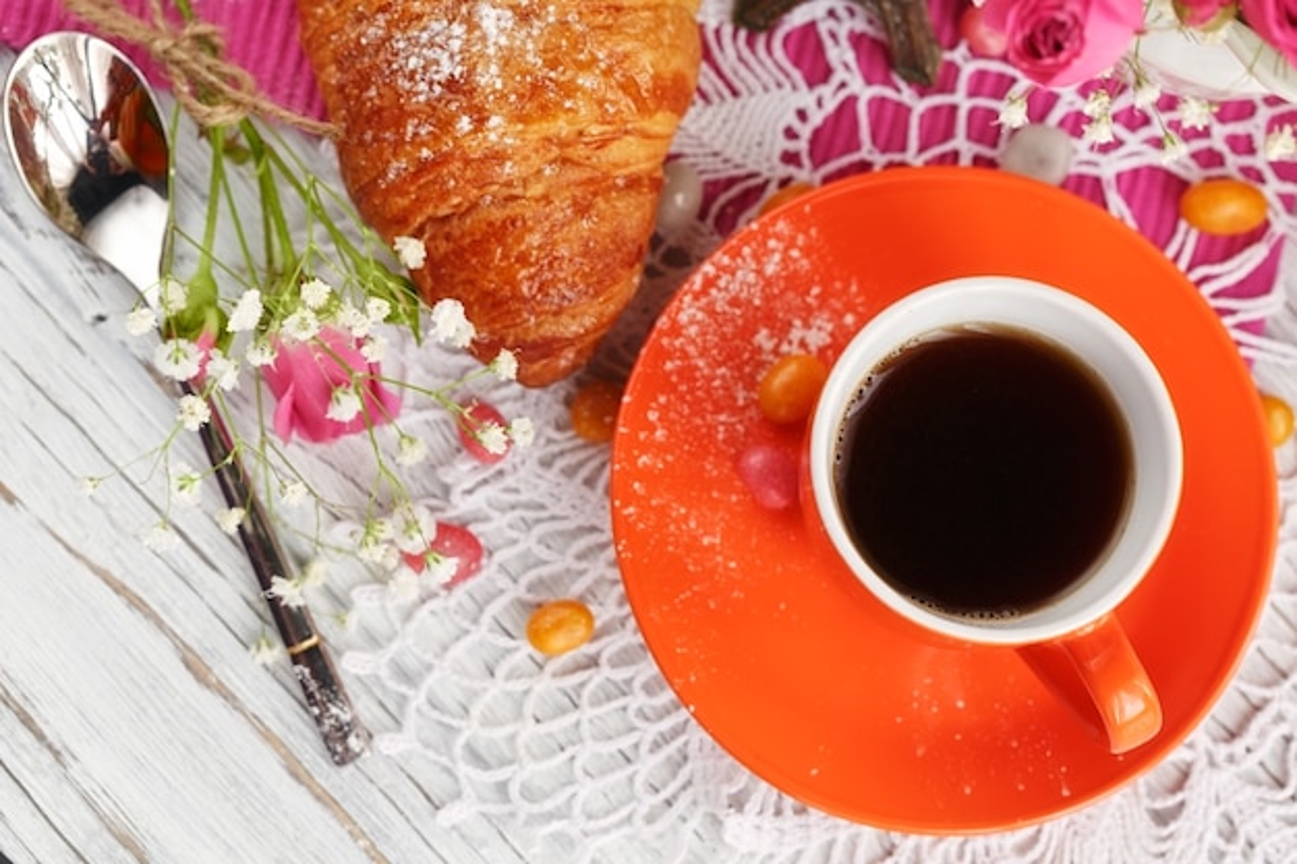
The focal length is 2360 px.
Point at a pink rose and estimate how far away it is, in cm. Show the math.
Position in the image: (326, 388)
Endpoints: (262, 373), (398, 405)
Apparent span = sqrt((398 - 262)^2 + (405 - 373)^2) = 140 px
Real span ≈ 3.0 cm
Distance = focal length * real span / apparent span = 2360 * 3.0 / 140 = 50.6 cm
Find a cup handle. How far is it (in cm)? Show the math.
Position in the image: (1101, 682)
Endpoints: (1057, 639), (1153, 736)
Apparent span = sqrt((1153 - 1057)^2 + (736 - 639)^2) = 136 px
Real span ≈ 2.6 cm
Distance = focal length * real span / apparent span = 2360 * 2.6 / 136 = 45.1 cm
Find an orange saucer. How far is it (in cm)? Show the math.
Position in the image: (811, 616)
Endpoints: (873, 175), (954, 827)
Apparent span = sqrt((954 - 873)^2 + (827 - 175)^2) = 657 px
Real span ≈ 13.8 cm
Distance = focal length * real span / apparent span = 2360 * 13.8 / 657 = 49.6 cm
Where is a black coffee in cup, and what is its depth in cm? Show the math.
Position in the image: (983, 471)
Endpoints: (836, 467), (1132, 475)
Apparent span = sqrt((1132 - 836)^2 + (475 - 467)^2) = 296 px
Real span ≈ 6.0 cm
Distance = focal length * real span / apparent span = 2360 * 6.0 / 296 = 47.8 cm
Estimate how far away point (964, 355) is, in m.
0.47
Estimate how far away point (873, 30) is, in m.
0.54
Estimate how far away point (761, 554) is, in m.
0.50
